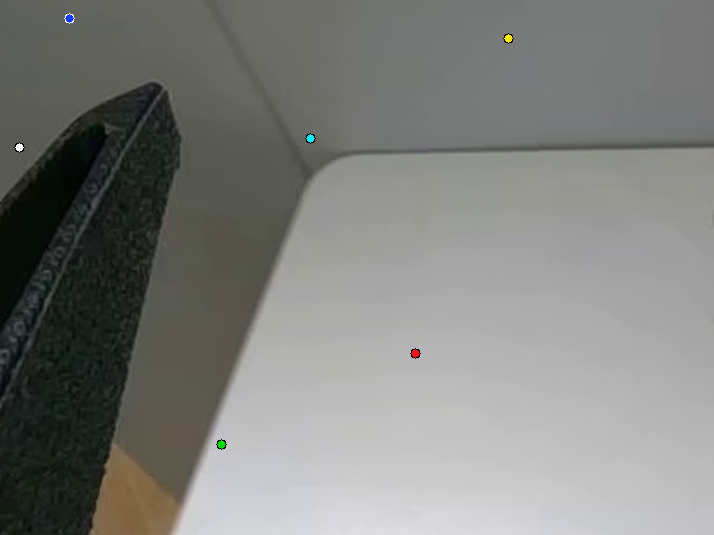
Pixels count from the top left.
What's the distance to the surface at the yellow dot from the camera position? 594mm.
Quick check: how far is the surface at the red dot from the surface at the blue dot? 294mm.
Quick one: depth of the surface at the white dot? 826mm.
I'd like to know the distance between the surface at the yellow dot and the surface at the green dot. 267mm.
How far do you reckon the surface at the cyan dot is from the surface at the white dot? 233mm.
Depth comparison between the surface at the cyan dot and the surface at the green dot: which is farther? The surface at the cyan dot.
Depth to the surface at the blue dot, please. 689mm.
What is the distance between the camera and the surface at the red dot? 611mm.
